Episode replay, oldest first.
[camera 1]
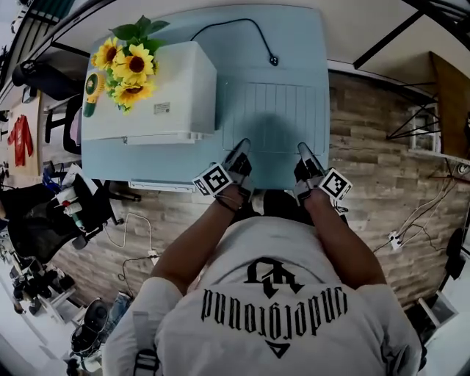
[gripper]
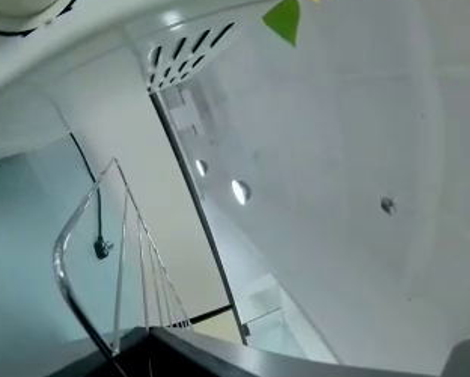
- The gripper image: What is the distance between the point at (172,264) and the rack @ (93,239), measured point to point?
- 45.9 cm
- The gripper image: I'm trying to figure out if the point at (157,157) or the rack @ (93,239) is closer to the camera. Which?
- the rack @ (93,239)
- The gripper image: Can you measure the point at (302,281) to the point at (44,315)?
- 378.5 cm
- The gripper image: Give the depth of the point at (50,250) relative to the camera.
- 21.1 cm
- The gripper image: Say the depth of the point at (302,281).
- 349.6 cm
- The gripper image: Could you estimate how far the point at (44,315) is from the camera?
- 15.2 cm
